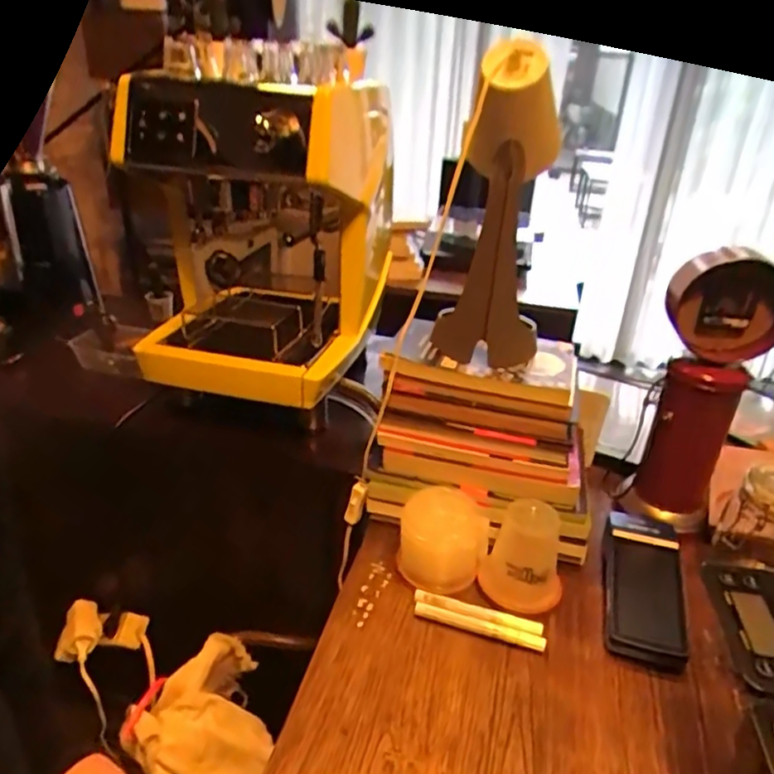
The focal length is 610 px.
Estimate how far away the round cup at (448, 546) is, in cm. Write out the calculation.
Edge pixels: (442, 486), (443, 595)
Actual size: about 12.9 cm
Apparent size = sqrt((443 - 442)^2 + (595 - 486)^2) = 109 px
Depth = focal length * actual size / apparent size = 610 * 12.9 / 109 = 72.2 cm
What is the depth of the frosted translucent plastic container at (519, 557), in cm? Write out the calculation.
Edge pixels: (519, 499), (519, 614)
Actual size: about 13.4 cm
Apparent size = 614 - 499 = 115 px
Depth = focal length * actual size / apparent size = 610 * 13.4 / 115 = 71.1 cm
